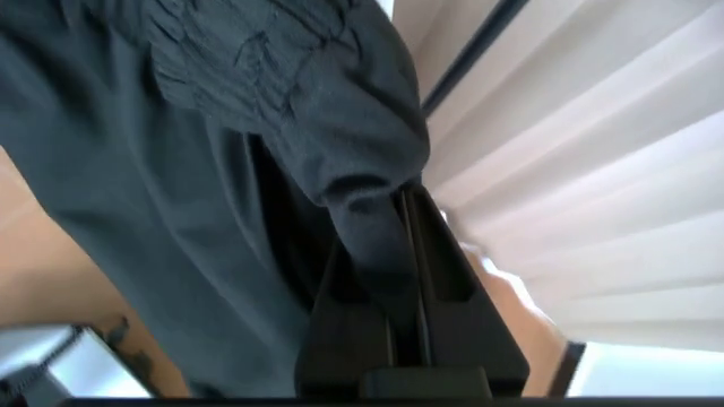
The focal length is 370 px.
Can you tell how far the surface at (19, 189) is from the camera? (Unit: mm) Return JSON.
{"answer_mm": 1037}
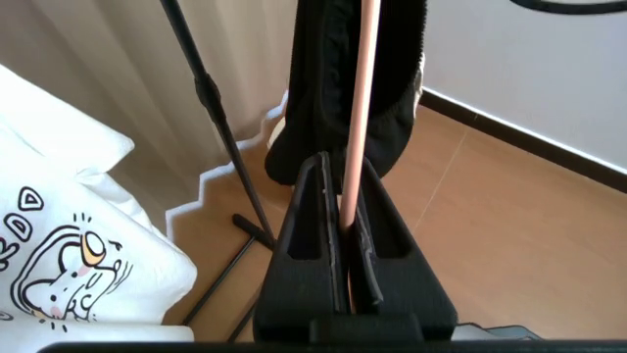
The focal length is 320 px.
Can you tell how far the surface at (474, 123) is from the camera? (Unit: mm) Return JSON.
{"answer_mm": 1445}
